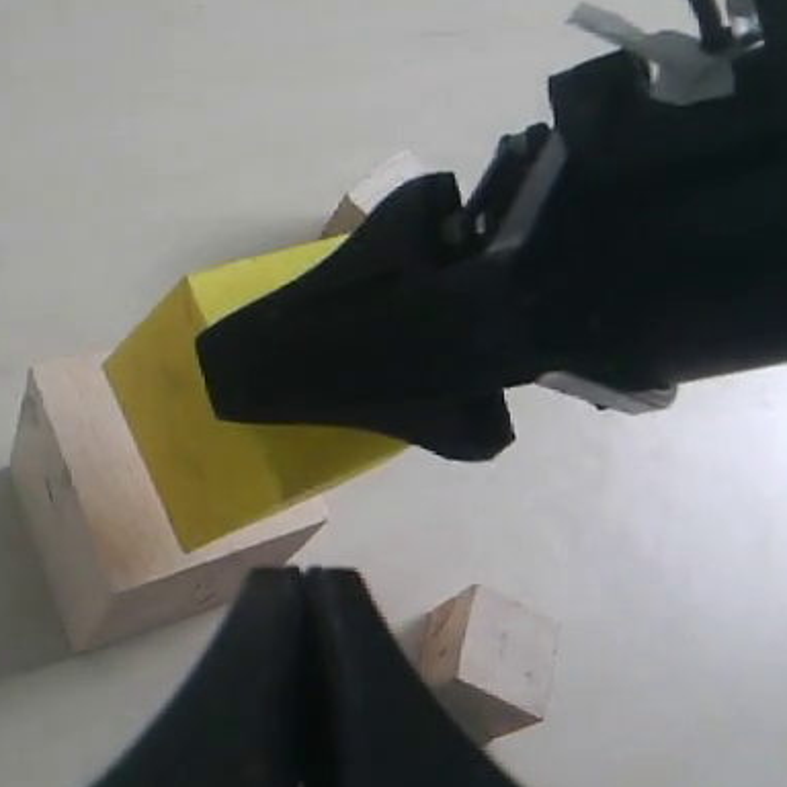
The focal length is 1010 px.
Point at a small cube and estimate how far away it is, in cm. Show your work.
Pixel: (490, 650)
Edges: (423, 649), (549, 683)
Span in the image = √((549 - 423)² + (683 - 649)²) = 131 px
Physical span ≈ 5.0 cm
Depth = focal length · physical span / span in the image = 1010 · 5.0 / 131 = 38.5 cm
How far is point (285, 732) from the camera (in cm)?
8.4
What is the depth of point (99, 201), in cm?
47.3
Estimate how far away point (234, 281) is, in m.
0.26
